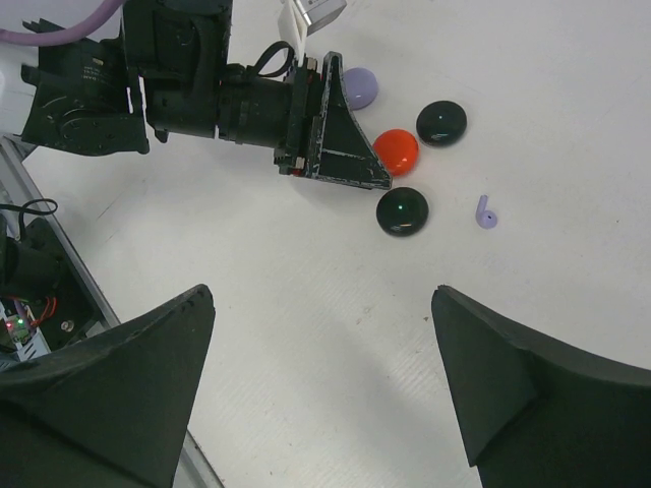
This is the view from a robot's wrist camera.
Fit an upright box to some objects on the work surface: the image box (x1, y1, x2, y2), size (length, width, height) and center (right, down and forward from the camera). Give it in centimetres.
- black round stone: [417, 101, 467, 146], [4.7, 4.2, 2.1], [11.7, -11.8, 39.6] cm

